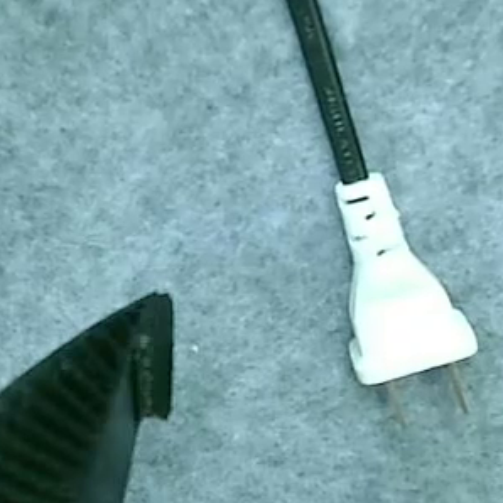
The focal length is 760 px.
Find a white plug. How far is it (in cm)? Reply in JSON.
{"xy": [407, 324], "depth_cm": 14.8}
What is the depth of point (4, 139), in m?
0.153
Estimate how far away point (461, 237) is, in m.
0.154
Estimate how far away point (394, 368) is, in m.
0.149
